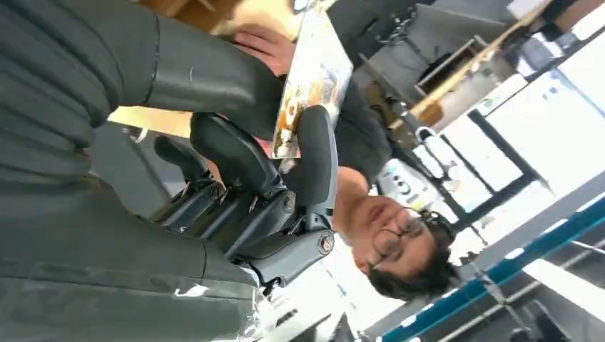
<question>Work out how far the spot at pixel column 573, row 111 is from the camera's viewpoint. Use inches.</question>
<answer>Somewhere near 90.4 inches.</answer>
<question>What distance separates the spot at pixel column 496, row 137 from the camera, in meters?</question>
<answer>About 2.477 meters.</answer>
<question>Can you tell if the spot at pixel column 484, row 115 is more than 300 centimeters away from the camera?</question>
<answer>no</answer>
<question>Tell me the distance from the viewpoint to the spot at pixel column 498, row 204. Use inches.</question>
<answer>Somewhere near 95.7 inches.</answer>
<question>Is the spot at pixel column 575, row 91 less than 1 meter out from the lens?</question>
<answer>no</answer>
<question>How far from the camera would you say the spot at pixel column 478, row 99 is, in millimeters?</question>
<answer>2369 millimeters from the camera.</answer>
